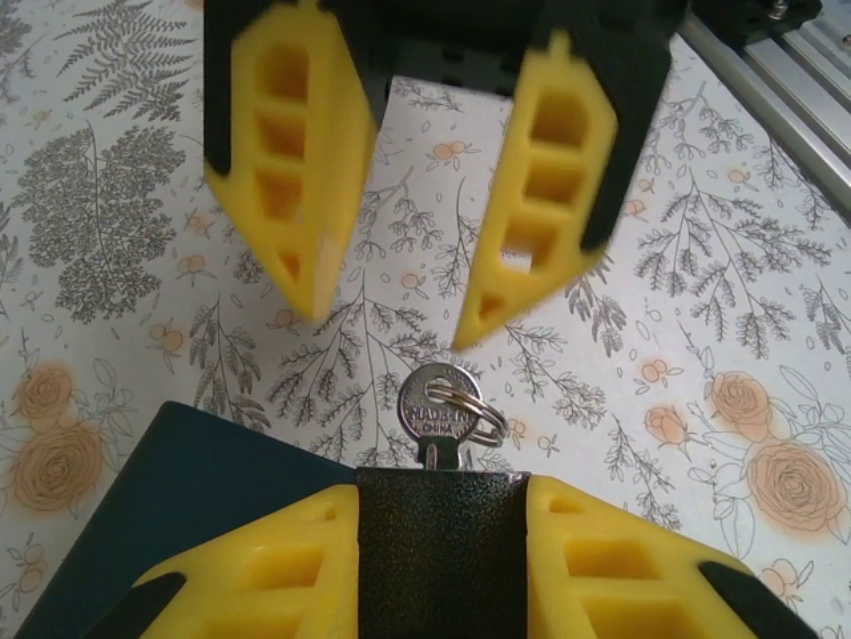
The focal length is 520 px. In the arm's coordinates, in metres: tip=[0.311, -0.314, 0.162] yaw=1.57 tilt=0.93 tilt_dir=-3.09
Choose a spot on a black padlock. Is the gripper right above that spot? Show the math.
Black padlock: at (443, 546)
Going straight down, the gripper lands at: (440, 510)
Error right in the picture ≈ 0.001 m
Error up in the picture ≈ -0.006 m
Picture right, in the arm's axes = (cos(yaw), sin(yaw)) = (cos(1.57), sin(1.57)) = (0.001, 1.000)
Picture up, in the arm's axes = (-sin(yaw), cos(yaw)) = (-1.000, 0.001)
Move = error right × picture right + error up × picture up = 0.001 × (0.001, 1.000) + (-0.006) × (-1.000, 0.001) = (0.006, 0.001) m
Goal = tip + move = (0.311, -0.314) + (0.006, 0.001) = (0.317, -0.313) m
Distance to move = √(0.006² + 0.001²) = 0.006 m
Lined up (within 0.02 m)? 0.006 < 0.02, so yes
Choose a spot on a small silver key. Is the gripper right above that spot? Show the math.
Small silver key: at (443, 409)
Going straight down, the gripper lands at: (440, 510)
Error right in the picture ≈ 0.001 m
Error up in the picture ≈ 0.019 m
Picture right, in the arm's axes = (cos(yaw), sin(yaw)) = (cos(1.57), sin(1.57)) = (0.001, 1.000)
Picture up, in the arm's axes = (-sin(yaw), cos(yaw)) = (-1.000, 0.001)
Move = error right × picture right + error up × picture up = 0.001 × (0.001, 1.000) + 0.019 × (-1.000, 0.001) = (-0.019, 0.001) m
Goal = tip + move = (0.311, -0.314) + (-0.019, 0.001) = (0.292, -0.313) m
Distance to move = √((-0.019)² + 0.001²) = 0.019 m
Lined up (within 0.02 m)? 0.019 < 0.02, so yes
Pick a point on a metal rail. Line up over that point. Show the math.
Metal rail: at (785, 67)
Going straight down, the gripper lands at: (440, 510)
Error right in the picture ≈ 0.223 m
Error up in the picture ≈ 0.289 m
Picture right, in the arm's axes = (cos(yaw), sin(yaw)) = (cos(1.57), sin(1.57)) = (0.001, 1.000)
Picture up, in the arm's axes = (-sin(yaw), cos(yaw)) = (-1.000, 0.001)
Move = error right × picture right + error up × picture up = 0.223 × (0.001, 1.000) + 0.289 × (-1.000, 0.001) = (-0.289, 0.223) m
Goal = tip + move = (0.311, -0.314) + (-0.289, 0.223) = (0.022, -0.091) m
Distance to move = √((-0.289)² + 0.223²) = 0.365 m
Already lined up (within 0.02 m)? 0.365 ≥ 0.02, so no
